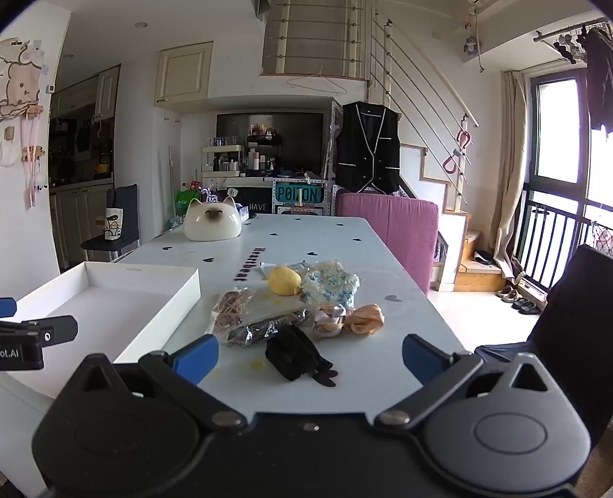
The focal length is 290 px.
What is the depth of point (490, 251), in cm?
249.5
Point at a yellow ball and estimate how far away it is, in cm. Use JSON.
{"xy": [284, 280], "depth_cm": 47.3}
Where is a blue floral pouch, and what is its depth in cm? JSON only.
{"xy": [330, 285], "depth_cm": 43.1}
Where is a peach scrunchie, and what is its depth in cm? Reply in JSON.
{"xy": [366, 318], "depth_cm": 37.1}
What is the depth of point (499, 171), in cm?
233.3
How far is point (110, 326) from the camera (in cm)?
33.1
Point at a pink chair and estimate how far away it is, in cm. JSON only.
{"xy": [389, 226], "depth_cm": 191.8}
